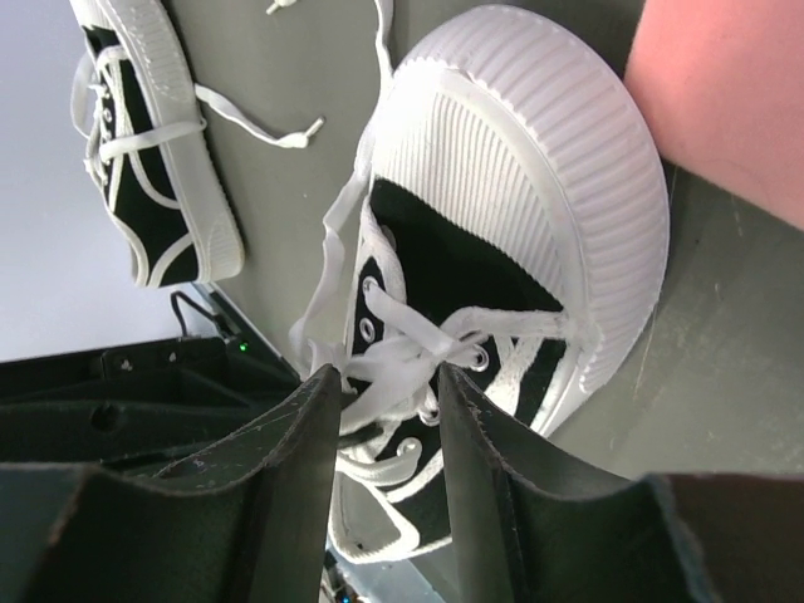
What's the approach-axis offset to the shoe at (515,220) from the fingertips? 14 millimetres
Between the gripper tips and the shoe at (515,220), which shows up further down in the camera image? the gripper tips
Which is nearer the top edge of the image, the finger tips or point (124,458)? the finger tips
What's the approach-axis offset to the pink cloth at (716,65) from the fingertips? 18 millimetres
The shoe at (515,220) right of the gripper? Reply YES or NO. YES
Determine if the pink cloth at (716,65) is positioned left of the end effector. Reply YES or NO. NO
